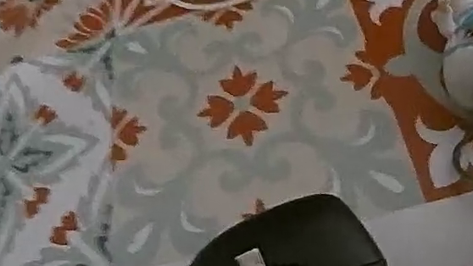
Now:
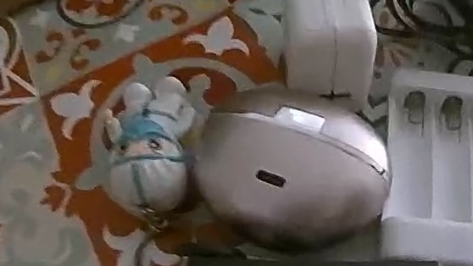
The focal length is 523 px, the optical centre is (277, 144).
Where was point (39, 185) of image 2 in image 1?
[339, 61]
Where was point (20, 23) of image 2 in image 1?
out of view
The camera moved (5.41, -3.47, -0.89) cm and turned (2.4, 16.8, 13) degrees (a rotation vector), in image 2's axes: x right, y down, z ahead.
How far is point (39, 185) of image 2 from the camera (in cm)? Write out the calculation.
Match in image 1: (339, 61)
Lens distortion: too large to triangulate
Estimated depth ≈ 18.3 cm
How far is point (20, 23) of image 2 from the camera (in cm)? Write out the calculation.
Match in image 1: out of view, so can't triangulate
Estimated depth ≈ 23.2 cm
